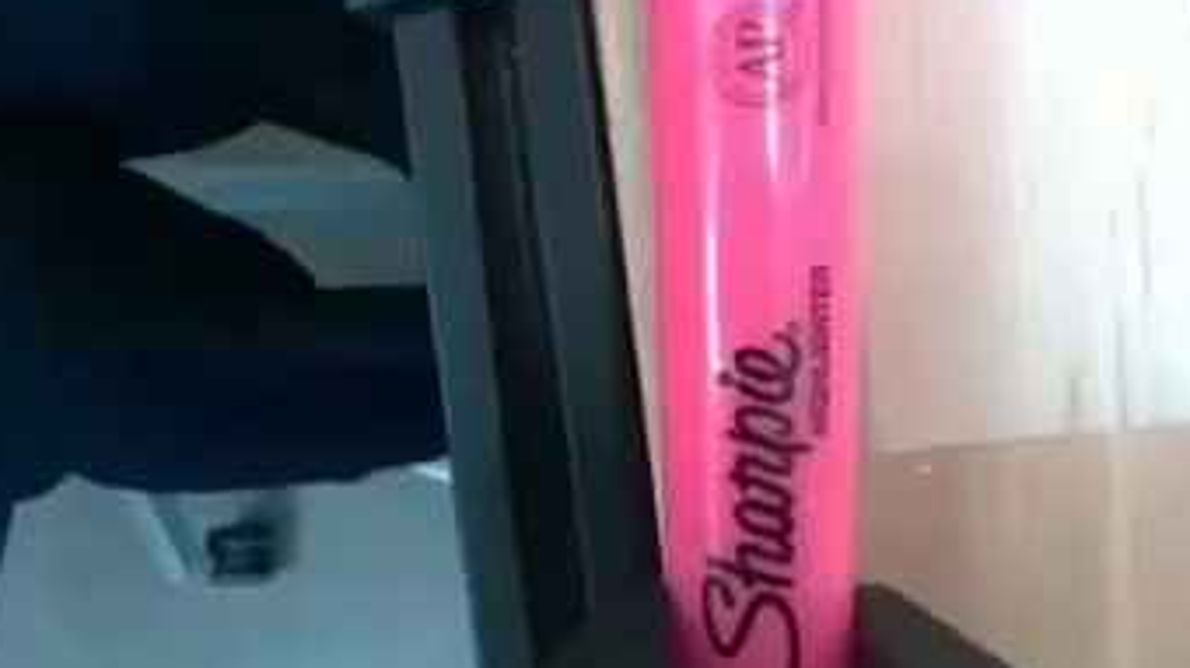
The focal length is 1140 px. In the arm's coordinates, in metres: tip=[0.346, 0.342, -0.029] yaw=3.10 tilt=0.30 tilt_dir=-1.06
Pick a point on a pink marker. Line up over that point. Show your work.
Pink marker: at (754, 316)
Spot straight below the gripper: (764, 619)
Error right in the picture ≈ 0.001 m
Error up in the picture ≈ 0.029 m
Picture right, in the arm's axes = (cos(yaw), sin(yaw)) = (cos(3.10), sin(3.10)) = (-0.999, 0.042)
Picture up, in the arm's axes = (-sin(yaw), cos(yaw)) = (-0.042, -0.999)
Move = error right × picture right + error up × picture up = 0.001 × (-0.999, 0.042) + 0.029 × (-0.042, -0.999) = (-0.002, -0.029) m
Target = tip + move = (0.346, 0.342) + (-0.002, -0.029) = (0.344, 0.313) m
Length of the move = √((-0.002)² + (-0.029)²) = 0.029 m
Lined up to begin with (within 0.02 m)? 0.029 ≥ 0.02, so no
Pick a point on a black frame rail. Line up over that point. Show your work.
Black frame rail: at (495, 246)
Spot straight below the gripper: (764, 619)
Error right in the picture ≈ -0.024 m
Error up in the picture ≈ 0.035 m
Picture right, in the arm's axes = (cos(yaw), sin(yaw)) = (cos(3.10), sin(3.10)) = (-0.999, 0.042)
Picture up, in the arm's axes = (-sin(yaw), cos(yaw)) = (-0.042, -0.999)
Move = error right × picture right + error up × picture up = -0.024 × (-0.999, 0.042) + 0.035 × (-0.042, -0.999) = (0.023, -0.036) m
Target = tip + move = (0.346, 0.342) + (0.023, -0.036) = (0.369, 0.306) m
Length of the move = √(0.023² + (-0.036)²) = 0.043 m
Lined up to begin with (within 0.02 m)? 0.043 ≥ 0.02, so no
